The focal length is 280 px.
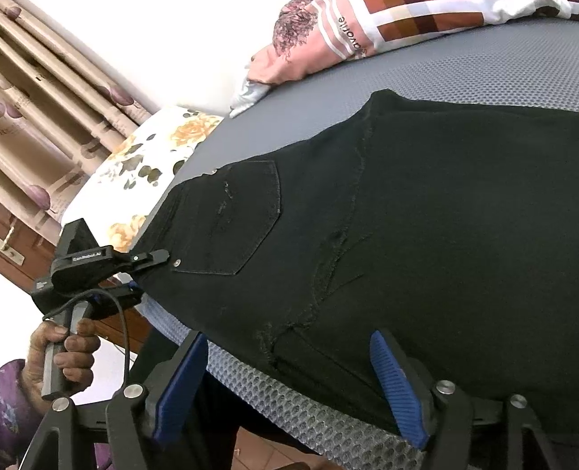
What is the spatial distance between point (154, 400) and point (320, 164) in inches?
7.62

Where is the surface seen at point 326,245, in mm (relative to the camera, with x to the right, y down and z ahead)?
(23, 6, 168)

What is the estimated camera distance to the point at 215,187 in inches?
11.18

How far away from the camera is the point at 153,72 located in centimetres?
84.9

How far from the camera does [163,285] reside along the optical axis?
0.251 meters

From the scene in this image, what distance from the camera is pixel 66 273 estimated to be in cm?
20.5

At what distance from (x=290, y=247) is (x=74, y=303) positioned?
229 mm

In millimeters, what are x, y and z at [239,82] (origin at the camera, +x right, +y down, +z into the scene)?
(-129, -403, 638)

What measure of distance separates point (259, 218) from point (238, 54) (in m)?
0.710

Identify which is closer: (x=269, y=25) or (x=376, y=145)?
(x=376, y=145)

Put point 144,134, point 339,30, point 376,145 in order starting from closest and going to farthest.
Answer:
point 376,145, point 339,30, point 144,134

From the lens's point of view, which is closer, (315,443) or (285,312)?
(315,443)

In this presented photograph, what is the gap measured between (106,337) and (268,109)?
115.4cm

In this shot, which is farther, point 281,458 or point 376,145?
point 281,458

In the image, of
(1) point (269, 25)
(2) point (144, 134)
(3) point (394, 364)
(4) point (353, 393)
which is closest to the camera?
(3) point (394, 364)

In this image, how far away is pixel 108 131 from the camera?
0.909 m

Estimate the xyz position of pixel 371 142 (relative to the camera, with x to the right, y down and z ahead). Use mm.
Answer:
(60, -69, 188)

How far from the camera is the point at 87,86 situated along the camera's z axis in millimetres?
806

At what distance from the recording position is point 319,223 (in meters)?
0.182

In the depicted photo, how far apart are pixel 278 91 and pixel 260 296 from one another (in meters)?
0.560

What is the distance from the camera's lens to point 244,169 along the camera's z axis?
0.878ft

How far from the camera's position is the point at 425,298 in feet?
0.366

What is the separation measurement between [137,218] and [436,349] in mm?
748
